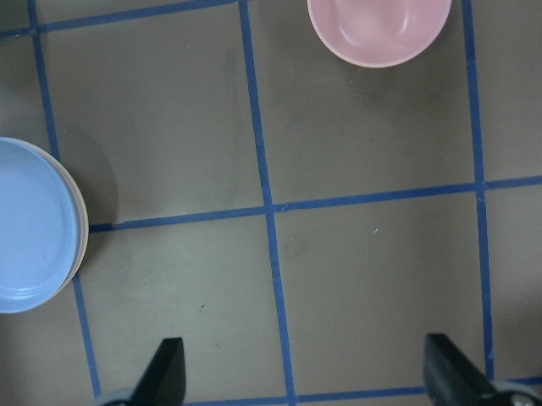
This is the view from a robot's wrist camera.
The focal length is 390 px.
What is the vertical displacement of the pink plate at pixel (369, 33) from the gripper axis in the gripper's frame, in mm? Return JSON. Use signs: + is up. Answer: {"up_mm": 210}
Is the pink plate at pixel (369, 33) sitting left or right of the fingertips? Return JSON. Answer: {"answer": "right"}
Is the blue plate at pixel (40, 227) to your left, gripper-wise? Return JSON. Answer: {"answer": true}
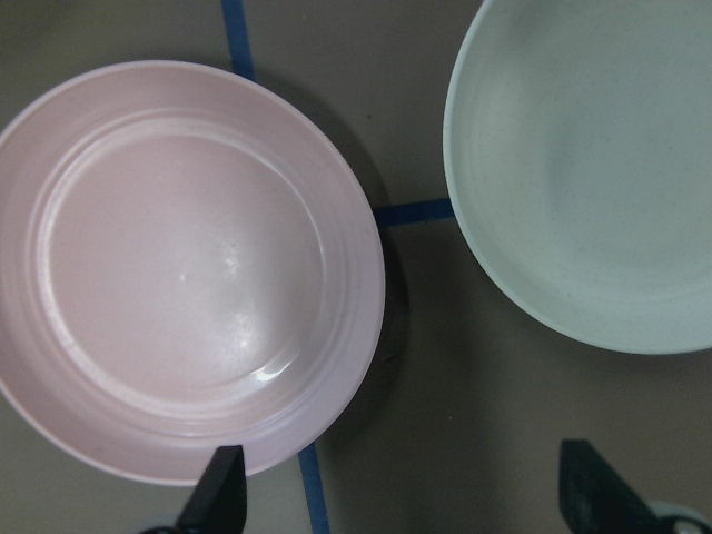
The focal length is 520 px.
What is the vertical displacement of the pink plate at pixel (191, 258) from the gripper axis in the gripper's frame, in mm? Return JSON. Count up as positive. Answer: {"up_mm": 51}
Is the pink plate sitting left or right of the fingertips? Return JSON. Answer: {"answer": "left"}
